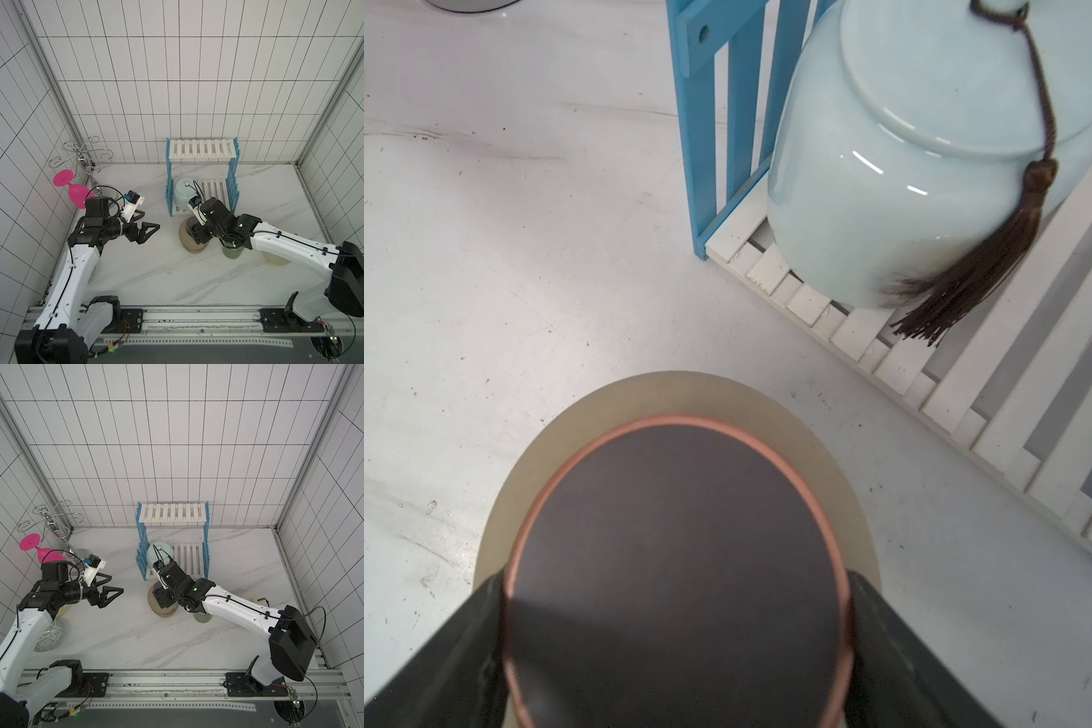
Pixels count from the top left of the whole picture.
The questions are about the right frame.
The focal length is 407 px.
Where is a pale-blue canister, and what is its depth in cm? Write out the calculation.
Position in the image: (896, 157)
Opposite edges: (789, 81), (1069, 192)
Size in pixels = sqrt((1069 - 789)^2 + (192 - 81)^2) = 301 px
Actual size: about 11.4 cm
Depth = focal length * actual size / size in pixels = 407 * 11.4 / 301 = 15.4 cm
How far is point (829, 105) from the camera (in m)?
0.159
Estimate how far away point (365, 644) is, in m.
0.230
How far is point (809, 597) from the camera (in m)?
0.082
